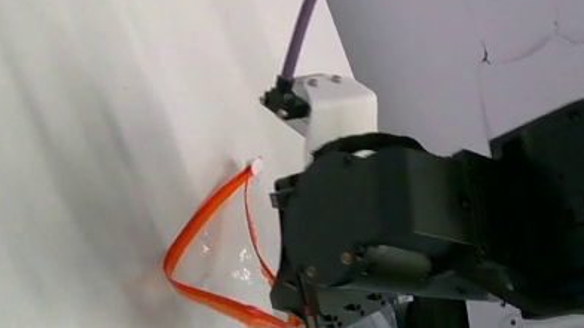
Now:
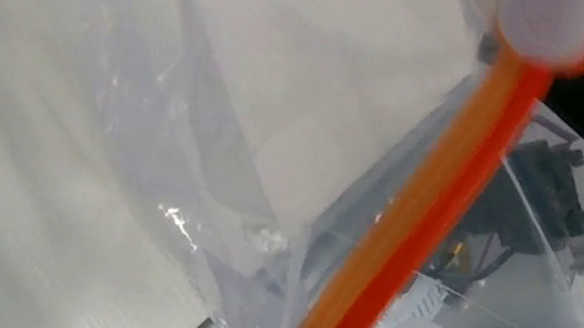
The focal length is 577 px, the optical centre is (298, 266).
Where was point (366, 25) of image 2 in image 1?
hidden
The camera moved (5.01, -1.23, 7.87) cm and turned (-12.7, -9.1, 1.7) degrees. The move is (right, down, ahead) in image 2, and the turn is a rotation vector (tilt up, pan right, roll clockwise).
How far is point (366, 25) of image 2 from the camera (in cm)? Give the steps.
In image 1: hidden, so can't triangulate
Depth ≈ 50.2 cm
